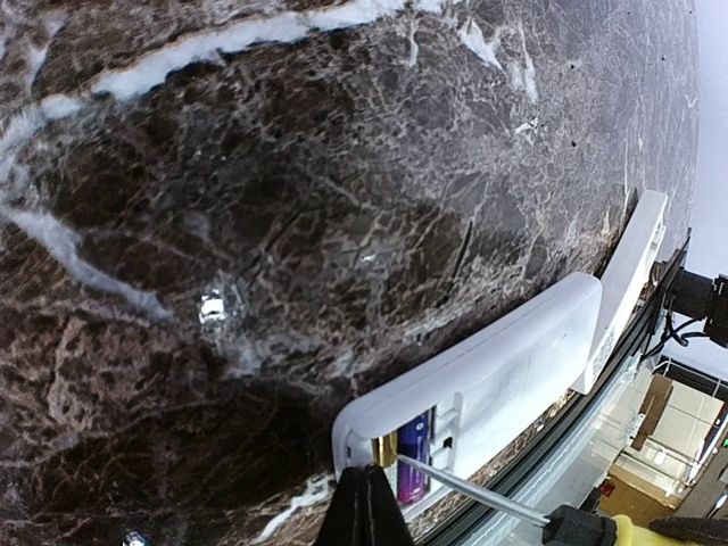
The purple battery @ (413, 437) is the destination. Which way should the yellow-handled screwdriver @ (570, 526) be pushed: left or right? left
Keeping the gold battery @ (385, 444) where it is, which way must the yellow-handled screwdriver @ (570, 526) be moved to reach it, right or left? left
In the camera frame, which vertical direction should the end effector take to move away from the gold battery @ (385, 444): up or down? down
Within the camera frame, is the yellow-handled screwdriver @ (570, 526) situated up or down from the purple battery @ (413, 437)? down
